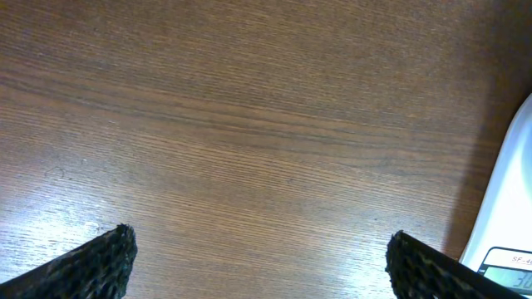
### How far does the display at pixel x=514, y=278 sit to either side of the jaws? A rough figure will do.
8 in right

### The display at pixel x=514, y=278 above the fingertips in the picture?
no

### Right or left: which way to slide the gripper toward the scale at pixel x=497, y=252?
right

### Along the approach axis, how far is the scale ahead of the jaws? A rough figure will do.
approx. 3 in

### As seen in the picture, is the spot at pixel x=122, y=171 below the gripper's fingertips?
no

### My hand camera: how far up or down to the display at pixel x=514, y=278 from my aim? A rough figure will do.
5 in down

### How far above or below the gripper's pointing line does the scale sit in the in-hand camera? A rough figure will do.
4 in down

